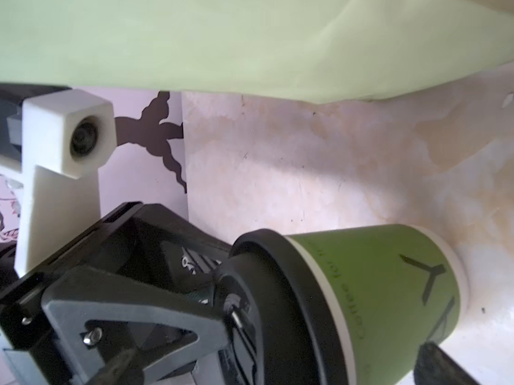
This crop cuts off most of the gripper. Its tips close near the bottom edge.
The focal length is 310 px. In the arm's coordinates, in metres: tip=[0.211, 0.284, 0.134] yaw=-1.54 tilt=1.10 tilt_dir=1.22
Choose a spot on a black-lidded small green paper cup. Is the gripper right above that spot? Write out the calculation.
Black-lidded small green paper cup: at (355, 294)
Spot straight below the gripper: (334, 337)
Offset right in the image ≈ -0.008 m (measured parallel to the ground, though from here the point appears right of the landing spot)
Offset up in the image ≈ 0.007 m
Image right, in the arm's axes = (cos(yaw), sin(yaw)) = (cos(-1.54), sin(-1.54)) = (0.031, -1.000)
Image up, in the arm's axes = (-sin(yaw), cos(yaw)) = (1.000, 0.031)
Move = offset right × image right + offset up × image up = -0.008 × (0.031, -1.000) + 0.007 × (1.000, 0.031) = (0.007, 0.008) m
Target = tip + move = (0.211, 0.284) + (0.007, 0.008) = (0.218, 0.292) m
Length of the move = √(0.007² + 0.008²) = 0.011 m
Lined up (within 0.02 m)? 0.011 < 0.02, so yes
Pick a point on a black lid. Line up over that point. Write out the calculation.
Black lid: at (285, 373)
Spot straight below the gripper: (334, 337)
Offset right in the image ≈ -0.006 m
Offset up in the image ≈ -0.011 m
Image right, in the arm's axes = (cos(yaw), sin(yaw)) = (cos(-1.54), sin(-1.54)) = (0.031, -1.000)
Image up, in the arm's axes = (-sin(yaw), cos(yaw)) = (1.000, 0.031)
Move = offset right × image right + offset up × image up = -0.006 × (0.031, -1.000) + (-0.011) × (1.000, 0.031) = (-0.011, 0.006) m
Target = tip + move = (0.211, 0.284) + (-0.011, 0.006) = (0.200, 0.290) m
Length of the move = √((-0.011)² + 0.006²) = 0.013 m
Lined up before the move (within 0.02 m)? 0.013 < 0.02, so yes
